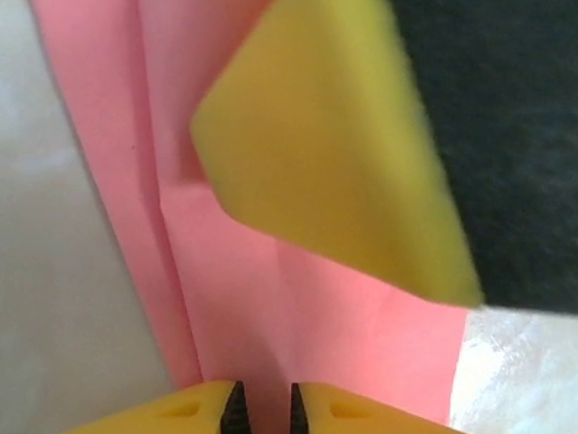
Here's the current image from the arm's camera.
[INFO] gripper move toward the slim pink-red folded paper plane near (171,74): 1.5 centimetres left, 5.2 centimetres up, 2.0 centimetres forward
